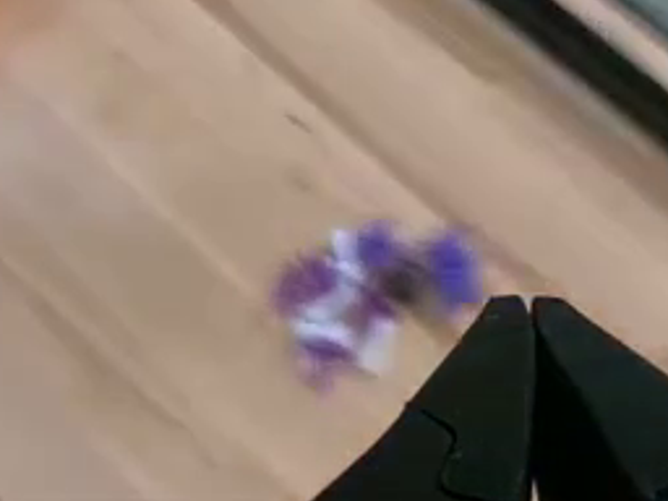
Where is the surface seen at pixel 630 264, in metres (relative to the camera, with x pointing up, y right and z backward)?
(-0.007, 0.137, -0.376)

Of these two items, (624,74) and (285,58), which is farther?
(285,58)

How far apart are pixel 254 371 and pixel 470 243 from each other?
0.113 meters

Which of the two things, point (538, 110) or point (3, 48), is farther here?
point (3, 48)

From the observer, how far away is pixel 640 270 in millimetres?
375

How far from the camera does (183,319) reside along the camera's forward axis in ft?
1.314

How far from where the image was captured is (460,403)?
2.93 inches

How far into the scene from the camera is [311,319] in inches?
15.41

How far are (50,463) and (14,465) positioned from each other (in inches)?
0.62

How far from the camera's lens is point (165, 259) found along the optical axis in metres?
0.407

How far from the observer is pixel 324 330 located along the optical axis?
0.389 meters

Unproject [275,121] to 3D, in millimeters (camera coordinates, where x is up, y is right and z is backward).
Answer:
(63, -27, -414)

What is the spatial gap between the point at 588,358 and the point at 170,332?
1.092ft

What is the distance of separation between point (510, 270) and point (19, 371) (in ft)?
0.738

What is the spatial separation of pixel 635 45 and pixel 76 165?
0.897 feet

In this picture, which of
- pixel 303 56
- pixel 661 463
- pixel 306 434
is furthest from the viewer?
pixel 303 56

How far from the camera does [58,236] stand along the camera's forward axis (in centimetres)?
41.7

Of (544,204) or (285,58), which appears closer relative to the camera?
(544,204)

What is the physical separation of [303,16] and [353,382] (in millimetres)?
181

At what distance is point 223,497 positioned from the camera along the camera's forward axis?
0.382 meters

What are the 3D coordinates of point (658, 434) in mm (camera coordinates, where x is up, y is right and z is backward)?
(-15, 26, -66)

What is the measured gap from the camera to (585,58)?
38.9cm

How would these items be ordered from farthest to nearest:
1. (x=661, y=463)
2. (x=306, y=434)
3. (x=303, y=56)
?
(x=303, y=56) → (x=306, y=434) → (x=661, y=463)
